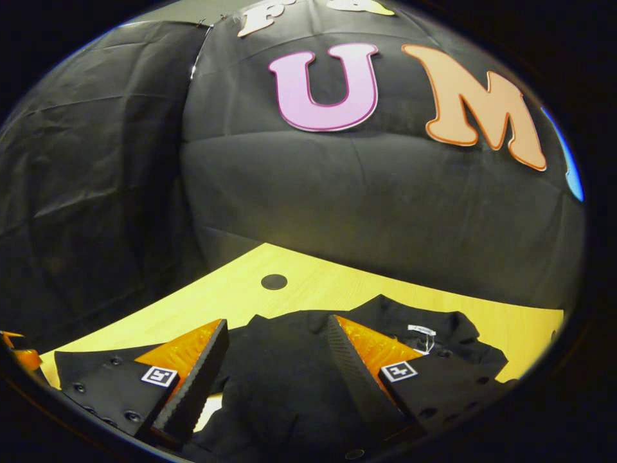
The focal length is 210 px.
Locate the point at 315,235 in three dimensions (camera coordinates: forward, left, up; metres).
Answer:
(0.544, -0.018, -0.011)

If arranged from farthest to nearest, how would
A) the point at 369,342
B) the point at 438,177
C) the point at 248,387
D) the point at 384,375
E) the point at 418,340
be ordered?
the point at 438,177 → the point at 418,340 → the point at 248,387 → the point at 369,342 → the point at 384,375

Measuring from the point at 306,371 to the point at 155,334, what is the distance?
232 millimetres

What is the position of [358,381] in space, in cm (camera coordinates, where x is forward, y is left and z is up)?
(7.5, -2.9, -7.8)

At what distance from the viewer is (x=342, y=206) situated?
0.484m

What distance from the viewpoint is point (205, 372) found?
0.072 m

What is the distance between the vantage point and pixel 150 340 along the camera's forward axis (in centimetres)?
20.4

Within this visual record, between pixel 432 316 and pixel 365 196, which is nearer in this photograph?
pixel 432 316

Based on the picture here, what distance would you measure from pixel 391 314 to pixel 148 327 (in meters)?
0.412

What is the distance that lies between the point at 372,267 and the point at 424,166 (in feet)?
0.978

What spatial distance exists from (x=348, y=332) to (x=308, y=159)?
444 mm

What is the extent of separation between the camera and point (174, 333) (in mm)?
230

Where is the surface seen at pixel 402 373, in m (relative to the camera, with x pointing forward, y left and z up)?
(0.063, -0.043, -0.064)

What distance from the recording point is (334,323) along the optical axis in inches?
5.19

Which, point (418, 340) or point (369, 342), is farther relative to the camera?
point (418, 340)

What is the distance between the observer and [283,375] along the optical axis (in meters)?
0.216

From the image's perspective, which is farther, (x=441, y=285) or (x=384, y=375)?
(x=441, y=285)

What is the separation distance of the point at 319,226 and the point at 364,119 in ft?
1.018

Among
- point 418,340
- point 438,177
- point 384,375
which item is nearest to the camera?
point 384,375

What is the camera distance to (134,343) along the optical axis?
187 mm

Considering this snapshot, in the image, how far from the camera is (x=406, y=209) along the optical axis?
0.430 metres

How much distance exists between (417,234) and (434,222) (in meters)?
0.050

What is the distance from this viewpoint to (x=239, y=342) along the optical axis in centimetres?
25.9
